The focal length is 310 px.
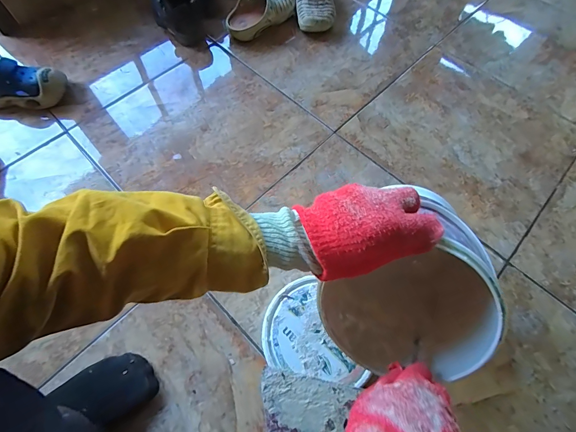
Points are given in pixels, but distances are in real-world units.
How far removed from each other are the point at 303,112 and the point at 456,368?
538mm

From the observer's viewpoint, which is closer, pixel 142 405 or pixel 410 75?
pixel 142 405

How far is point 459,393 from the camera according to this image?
0.47 meters

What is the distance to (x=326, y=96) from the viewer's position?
0.70 metres

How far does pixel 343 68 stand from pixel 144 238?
0.67m

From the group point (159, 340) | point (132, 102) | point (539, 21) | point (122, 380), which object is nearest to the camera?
point (122, 380)

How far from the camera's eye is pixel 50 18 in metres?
0.77

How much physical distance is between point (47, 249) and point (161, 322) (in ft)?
1.02

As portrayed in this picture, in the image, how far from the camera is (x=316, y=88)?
2.312 ft

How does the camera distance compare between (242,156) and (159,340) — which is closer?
(159,340)

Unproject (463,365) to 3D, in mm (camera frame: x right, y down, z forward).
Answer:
(182, 154, 331)

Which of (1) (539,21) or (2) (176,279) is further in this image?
(1) (539,21)

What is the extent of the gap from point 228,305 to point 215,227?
283mm

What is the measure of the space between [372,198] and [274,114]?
456mm

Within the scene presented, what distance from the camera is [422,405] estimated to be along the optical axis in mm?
259

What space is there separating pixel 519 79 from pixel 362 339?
0.75 meters

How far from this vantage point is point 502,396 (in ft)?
1.55

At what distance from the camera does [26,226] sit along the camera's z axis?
22.1 centimetres

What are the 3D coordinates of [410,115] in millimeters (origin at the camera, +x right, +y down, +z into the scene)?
(273, -225, 683)

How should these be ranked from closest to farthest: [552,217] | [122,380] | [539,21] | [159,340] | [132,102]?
[122,380] < [159,340] < [552,217] < [132,102] < [539,21]

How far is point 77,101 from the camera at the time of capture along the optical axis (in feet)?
2.25

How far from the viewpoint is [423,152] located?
64.5 cm

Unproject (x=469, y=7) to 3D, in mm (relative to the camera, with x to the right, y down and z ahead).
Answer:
(511, -590, 847)
